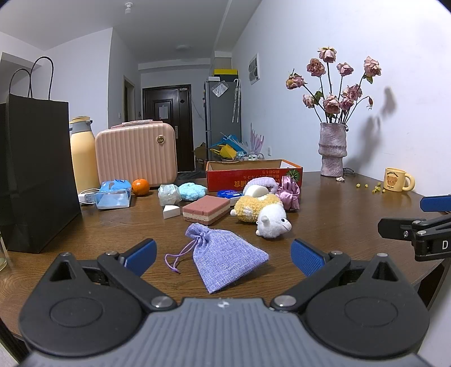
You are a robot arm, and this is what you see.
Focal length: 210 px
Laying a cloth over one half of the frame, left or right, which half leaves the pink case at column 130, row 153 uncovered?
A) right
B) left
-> A
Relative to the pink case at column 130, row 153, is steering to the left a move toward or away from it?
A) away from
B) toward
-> B
